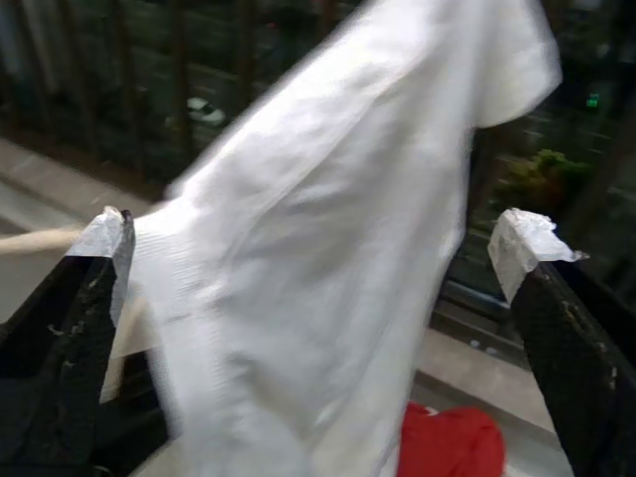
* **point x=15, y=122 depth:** 47.3 inches
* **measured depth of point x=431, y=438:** 24.9 inches
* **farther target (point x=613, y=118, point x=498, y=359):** Point x=498, y=359
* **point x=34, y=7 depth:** 37.6 inches
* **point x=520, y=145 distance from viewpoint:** 28.3 inches
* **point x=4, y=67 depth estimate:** 43.3 inches
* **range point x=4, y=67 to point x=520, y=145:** 43.1 inches
